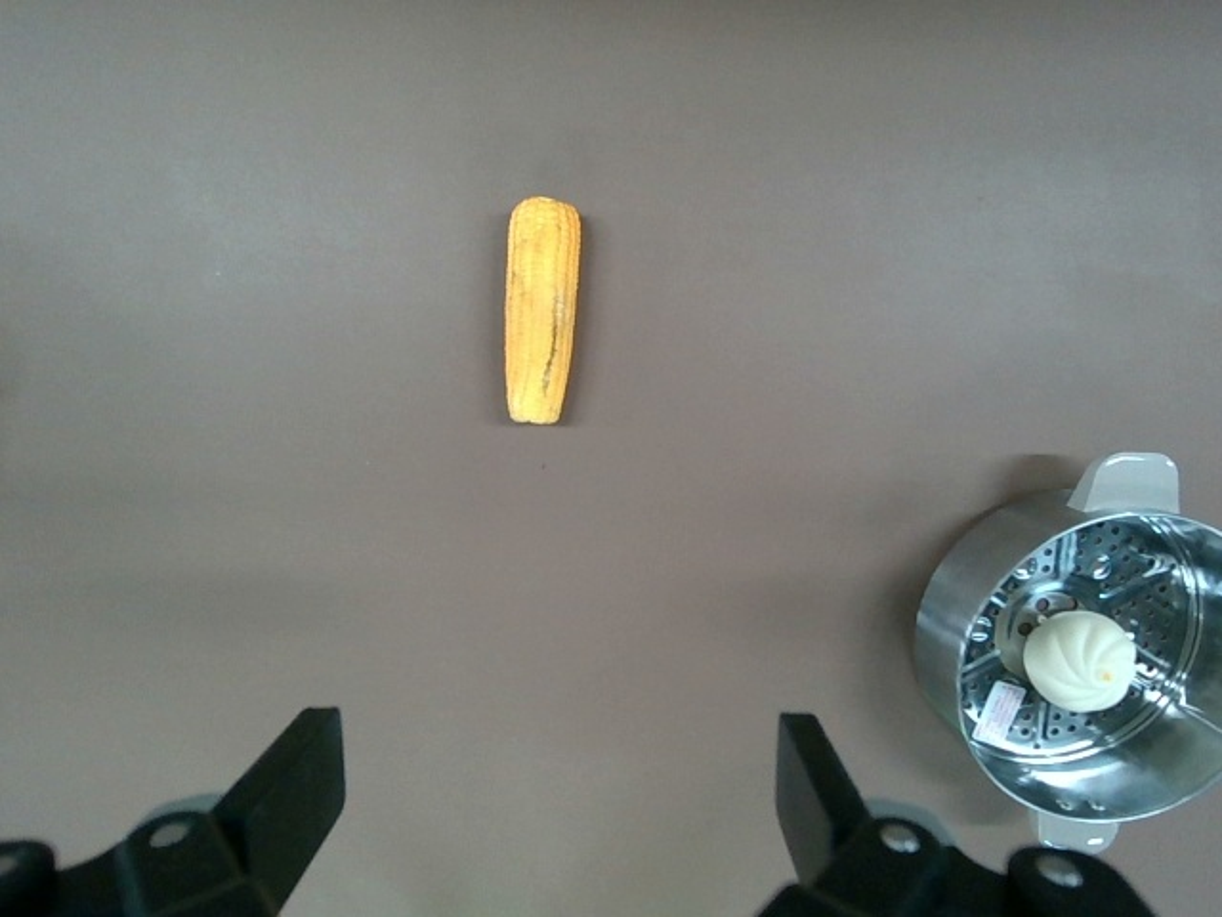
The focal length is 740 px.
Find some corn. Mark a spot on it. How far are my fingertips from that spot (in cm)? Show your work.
Where the fingertips would meet: pixel (567, 730), depth ≈ 16.4 cm
Corn: pixel (541, 312), depth ≈ 50.4 cm
Forward = object depth - fingertip depth = 50.4 - 16.4 = 34.0 cm
Right of the fingertips ≈ -4.0 cm
Down from the fingertips ≈ -16.1 cm
Distance = √(forward² + right² + down²) = √(34.0² + (-4.0)² + (-16.1)²) = 37.8 cm
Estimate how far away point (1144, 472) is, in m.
0.511
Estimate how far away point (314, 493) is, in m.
0.571
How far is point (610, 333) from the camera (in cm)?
55.3
